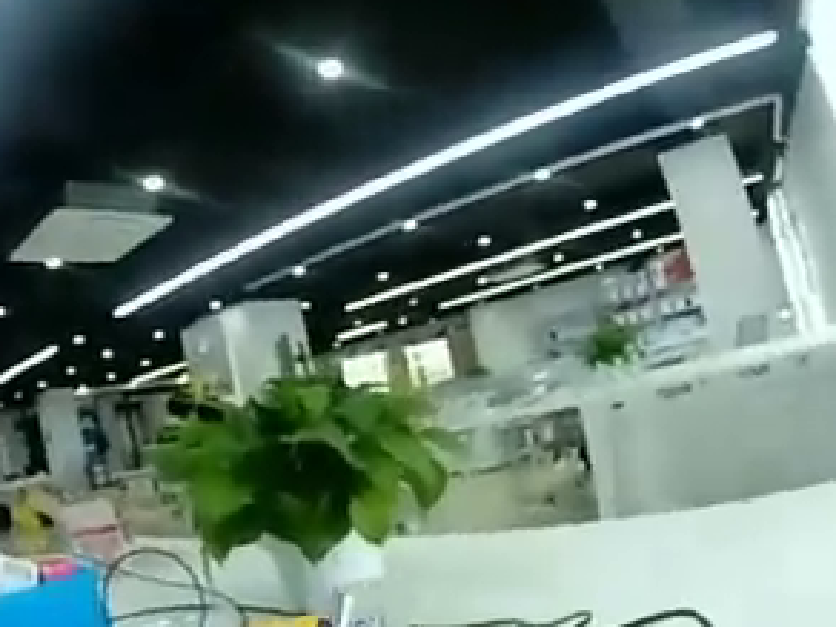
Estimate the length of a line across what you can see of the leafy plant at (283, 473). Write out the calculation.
True size ≈ 29.9 cm
Edges: (190, 500), (435, 430)
Size in pixels = √((435 − 190)² + (500 − 430)²) = 255 px
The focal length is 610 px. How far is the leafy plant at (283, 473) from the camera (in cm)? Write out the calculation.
Depth = focal length × true size / size in pixels = 610 × 29.9 / 255 = 71.5 cm
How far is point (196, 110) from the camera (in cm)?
315.6
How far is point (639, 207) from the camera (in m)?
5.02
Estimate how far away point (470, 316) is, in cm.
504.9
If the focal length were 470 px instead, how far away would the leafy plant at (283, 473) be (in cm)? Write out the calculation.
Depth = focal length × true size / size in pixels = 470 × 29.9 / 255 = 55.1 cm
